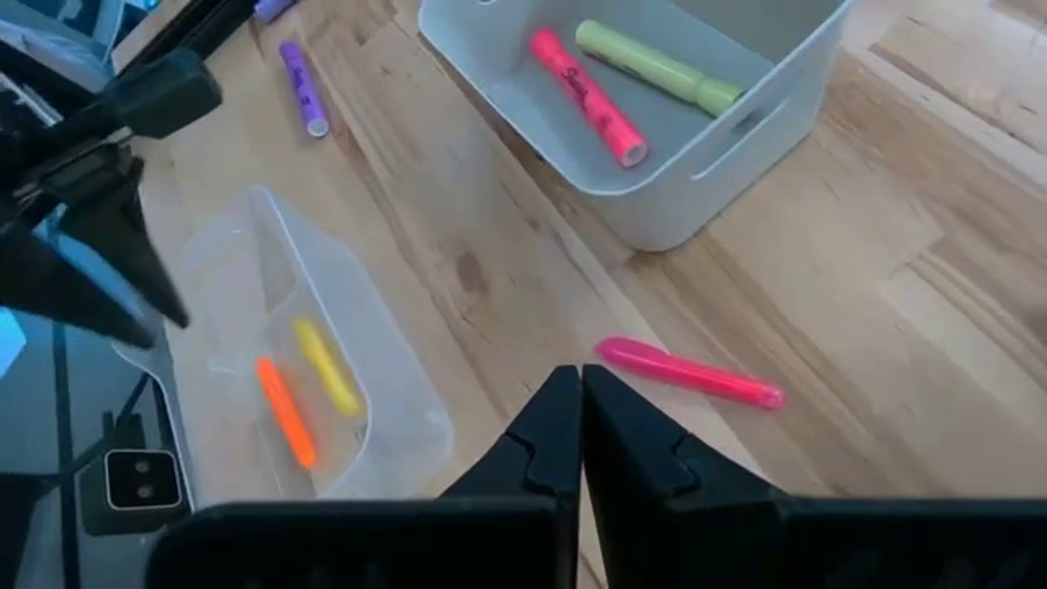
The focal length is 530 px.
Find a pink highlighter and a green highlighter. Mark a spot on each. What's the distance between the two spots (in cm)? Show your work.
Pink highlighter: at (627, 352), depth: about 26.6 cm
Green highlighter: at (704, 90), depth: about 28.5 cm
Gap across the image: about 14.6 cm
Depth gap = 28.5 - 26.6 = 1.9 cm
Total distance = sqrt(gap across the image^2 + depth gap^2) = sqrt(14.6^2 + 1.9^2) = 14.7 cm
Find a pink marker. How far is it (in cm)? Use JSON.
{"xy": [624, 139], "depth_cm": 29.5}
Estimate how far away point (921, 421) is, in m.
0.213
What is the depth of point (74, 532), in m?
1.723
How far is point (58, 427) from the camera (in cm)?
196.0
